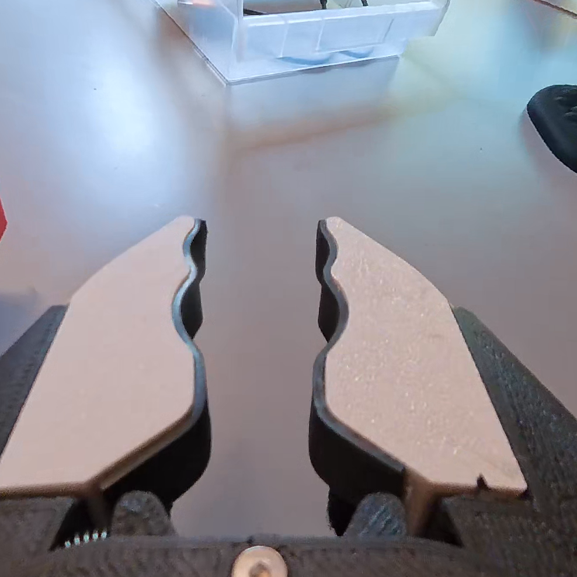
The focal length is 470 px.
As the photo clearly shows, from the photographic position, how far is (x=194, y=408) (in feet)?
0.241

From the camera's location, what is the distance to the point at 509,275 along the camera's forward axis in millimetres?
285

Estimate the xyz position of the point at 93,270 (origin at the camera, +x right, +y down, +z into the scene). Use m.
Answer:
(-0.094, -0.010, 0.219)

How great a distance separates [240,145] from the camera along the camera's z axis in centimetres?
29.9

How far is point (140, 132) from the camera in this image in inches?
11.22

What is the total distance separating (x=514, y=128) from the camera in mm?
392

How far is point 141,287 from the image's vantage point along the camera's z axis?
0.319ft

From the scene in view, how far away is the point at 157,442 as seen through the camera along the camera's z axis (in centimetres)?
6.8

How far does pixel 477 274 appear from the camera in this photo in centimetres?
27.9

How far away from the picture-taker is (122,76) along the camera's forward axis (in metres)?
0.316
